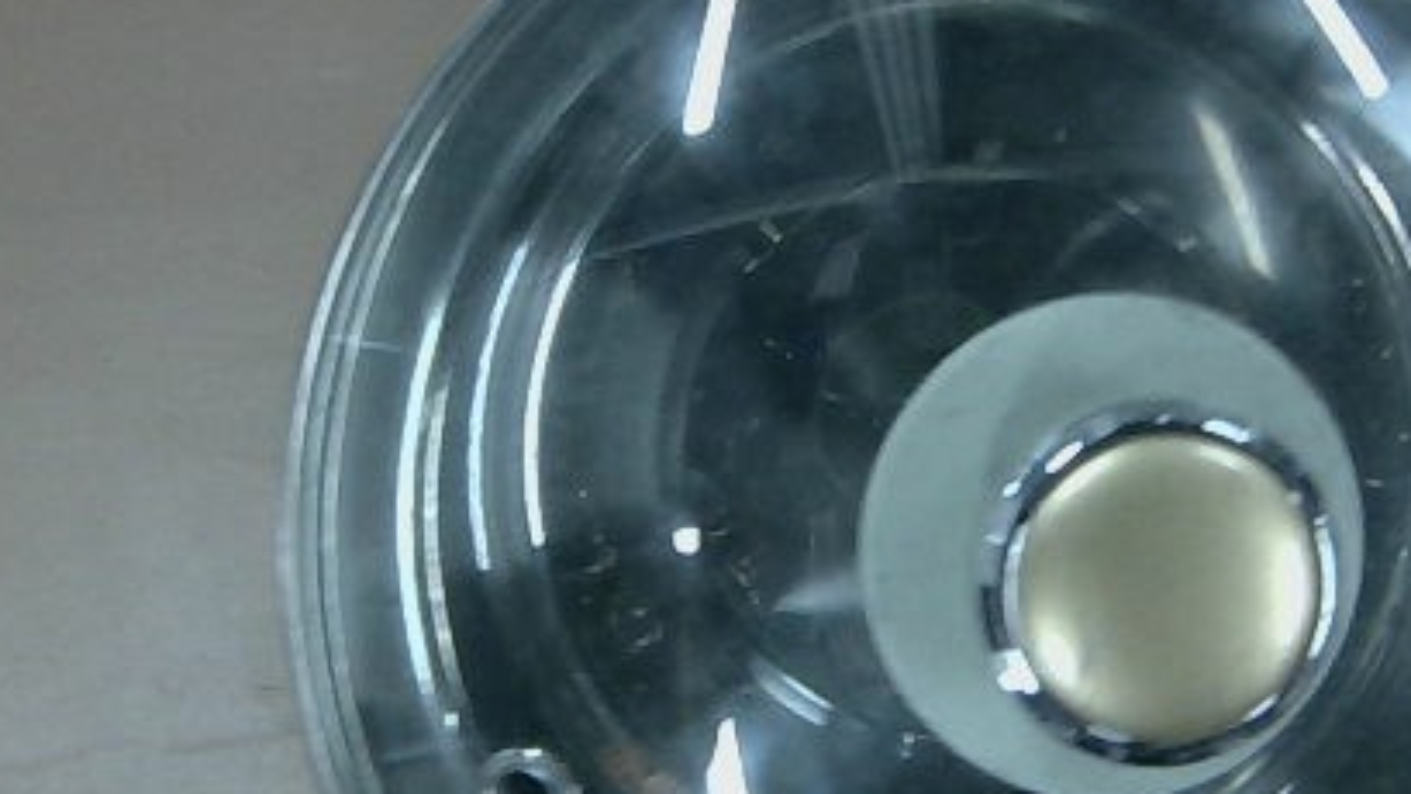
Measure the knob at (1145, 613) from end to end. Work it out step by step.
Real size ~ 3.8 cm
Endpoints: (1063, 705), (1273, 471)
Size in pixels = sqrt((1273 - 1063)**2 + (705 - 471)**2) = 314 px
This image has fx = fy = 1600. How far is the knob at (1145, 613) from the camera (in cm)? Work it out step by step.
Depth = focal length * real size / size in pixels = 1600 * 3.8 / 314 = 19.4 cm
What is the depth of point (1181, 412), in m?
0.20
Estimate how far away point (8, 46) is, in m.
0.37
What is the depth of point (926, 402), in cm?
21.4
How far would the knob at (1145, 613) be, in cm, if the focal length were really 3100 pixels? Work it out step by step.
Depth = focal length * real size / size in pixels = 3100 * 3.8 / 314 = 37.5 cm
